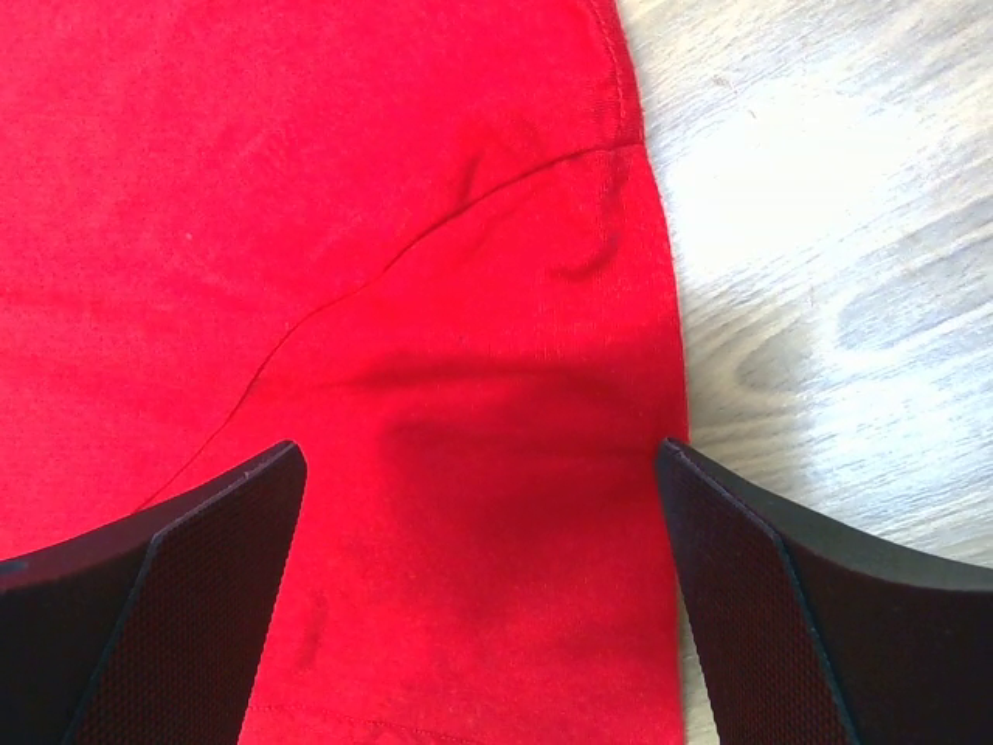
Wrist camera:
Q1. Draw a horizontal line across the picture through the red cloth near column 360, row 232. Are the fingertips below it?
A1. yes

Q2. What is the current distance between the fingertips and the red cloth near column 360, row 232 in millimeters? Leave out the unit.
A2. 72

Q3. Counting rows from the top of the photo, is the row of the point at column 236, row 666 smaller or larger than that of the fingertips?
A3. larger

